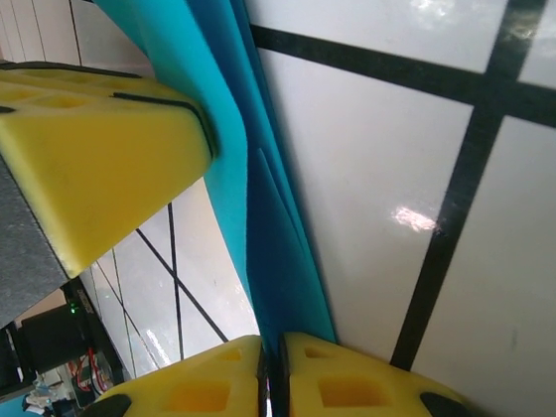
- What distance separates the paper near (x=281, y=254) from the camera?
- about 85 mm
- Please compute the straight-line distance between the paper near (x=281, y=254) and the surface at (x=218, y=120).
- about 32 mm
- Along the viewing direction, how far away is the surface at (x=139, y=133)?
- about 79 mm
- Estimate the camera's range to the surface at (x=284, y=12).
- about 71 mm
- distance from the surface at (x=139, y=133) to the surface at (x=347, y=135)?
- about 42 mm
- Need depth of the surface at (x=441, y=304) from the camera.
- about 62 mm
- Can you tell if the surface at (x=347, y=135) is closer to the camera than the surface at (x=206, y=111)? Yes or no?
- yes
